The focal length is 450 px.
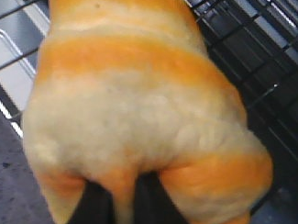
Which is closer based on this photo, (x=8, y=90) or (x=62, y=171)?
(x=62, y=171)

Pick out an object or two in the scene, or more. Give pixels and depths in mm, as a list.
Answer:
- bread (133, 92): 107 mm

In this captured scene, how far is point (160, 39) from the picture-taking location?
0.12 meters

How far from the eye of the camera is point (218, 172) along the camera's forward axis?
109 millimetres

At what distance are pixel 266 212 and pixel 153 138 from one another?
0.17 m

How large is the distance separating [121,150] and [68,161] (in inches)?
0.53

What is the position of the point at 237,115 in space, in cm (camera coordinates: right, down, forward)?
(2.3, 0.1, 11.9)

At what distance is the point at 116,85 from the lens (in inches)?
4.21

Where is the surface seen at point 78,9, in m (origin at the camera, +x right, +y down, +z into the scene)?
(-0.020, -0.028, 0.123)

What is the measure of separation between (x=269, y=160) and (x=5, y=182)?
165mm

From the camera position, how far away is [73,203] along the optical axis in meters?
0.11

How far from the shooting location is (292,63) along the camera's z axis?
311 mm

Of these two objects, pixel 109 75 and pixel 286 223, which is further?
pixel 286 223

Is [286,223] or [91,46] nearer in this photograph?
[91,46]

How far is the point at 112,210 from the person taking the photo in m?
0.10

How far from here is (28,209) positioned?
243 mm

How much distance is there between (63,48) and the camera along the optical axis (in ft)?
0.38

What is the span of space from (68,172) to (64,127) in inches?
0.42
